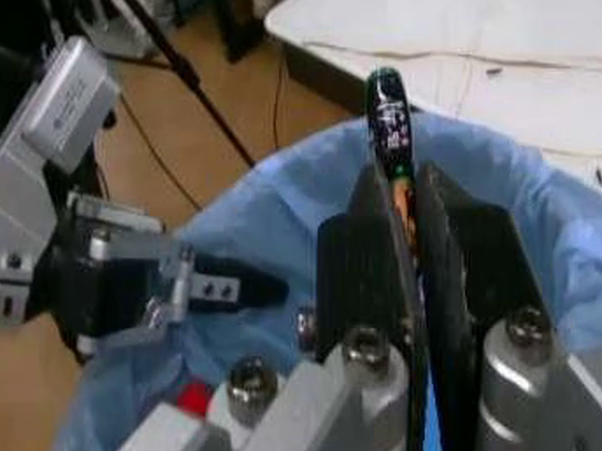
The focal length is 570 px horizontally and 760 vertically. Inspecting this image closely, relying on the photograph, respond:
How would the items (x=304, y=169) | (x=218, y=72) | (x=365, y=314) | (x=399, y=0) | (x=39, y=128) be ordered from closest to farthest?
(x=365, y=314)
(x=39, y=128)
(x=304, y=169)
(x=399, y=0)
(x=218, y=72)

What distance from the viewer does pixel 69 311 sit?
0.252m

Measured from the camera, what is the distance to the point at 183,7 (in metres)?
2.695

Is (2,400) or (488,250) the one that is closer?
(488,250)

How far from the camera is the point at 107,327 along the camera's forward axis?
253 millimetres

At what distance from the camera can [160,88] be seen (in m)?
2.437

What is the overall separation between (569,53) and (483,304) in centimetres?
33.7

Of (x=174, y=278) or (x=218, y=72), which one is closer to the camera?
(x=174, y=278)

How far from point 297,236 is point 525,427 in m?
0.218

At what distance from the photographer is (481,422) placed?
89 mm

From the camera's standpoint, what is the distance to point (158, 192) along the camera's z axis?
191.8 centimetres

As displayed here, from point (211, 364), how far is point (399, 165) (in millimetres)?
200

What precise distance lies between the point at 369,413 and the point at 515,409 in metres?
0.022

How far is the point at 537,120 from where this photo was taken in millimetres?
340

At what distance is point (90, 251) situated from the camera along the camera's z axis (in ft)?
0.811

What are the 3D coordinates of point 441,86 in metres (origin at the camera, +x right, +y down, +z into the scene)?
(0.100, -0.074, 0.394)

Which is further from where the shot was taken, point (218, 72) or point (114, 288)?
point (218, 72)

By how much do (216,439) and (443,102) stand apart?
33.8 centimetres

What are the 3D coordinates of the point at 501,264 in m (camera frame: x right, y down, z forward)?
(0.035, 0.005, 0.098)

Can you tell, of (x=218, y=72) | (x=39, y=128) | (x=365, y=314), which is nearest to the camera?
(x=365, y=314)

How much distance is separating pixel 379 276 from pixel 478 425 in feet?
0.079

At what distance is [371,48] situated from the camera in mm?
462

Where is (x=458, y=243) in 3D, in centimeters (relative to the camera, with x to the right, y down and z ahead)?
(2.9, 0.2, 10.2)
